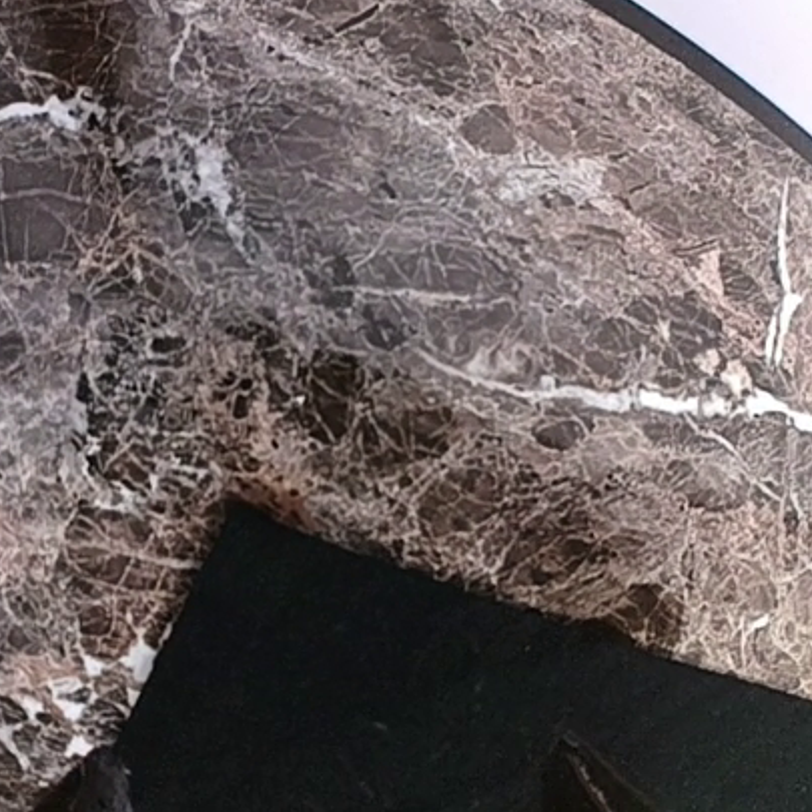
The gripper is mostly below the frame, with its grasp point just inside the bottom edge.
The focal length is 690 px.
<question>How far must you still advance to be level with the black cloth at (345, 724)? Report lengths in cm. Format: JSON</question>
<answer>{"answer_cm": 6}</answer>
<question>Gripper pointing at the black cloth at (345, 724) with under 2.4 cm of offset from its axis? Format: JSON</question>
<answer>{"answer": false}</answer>
